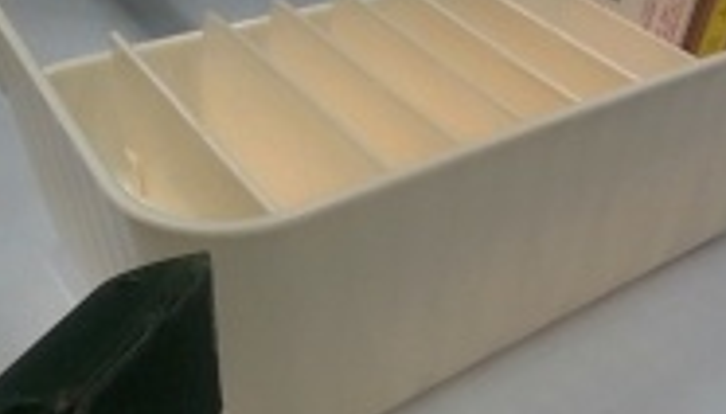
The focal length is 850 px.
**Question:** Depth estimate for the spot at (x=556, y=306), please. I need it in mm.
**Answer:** Roughly 246 millimetres.

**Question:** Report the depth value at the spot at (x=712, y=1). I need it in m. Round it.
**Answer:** Roughly 0.28 metres.

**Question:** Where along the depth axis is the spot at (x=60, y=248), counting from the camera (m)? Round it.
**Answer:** Roughly 0.29 metres.

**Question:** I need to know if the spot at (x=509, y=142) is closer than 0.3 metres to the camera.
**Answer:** Yes.

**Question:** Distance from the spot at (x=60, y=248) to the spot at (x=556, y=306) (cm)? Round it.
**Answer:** Roughly 16 centimetres.

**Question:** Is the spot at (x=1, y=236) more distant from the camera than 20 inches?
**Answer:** No.

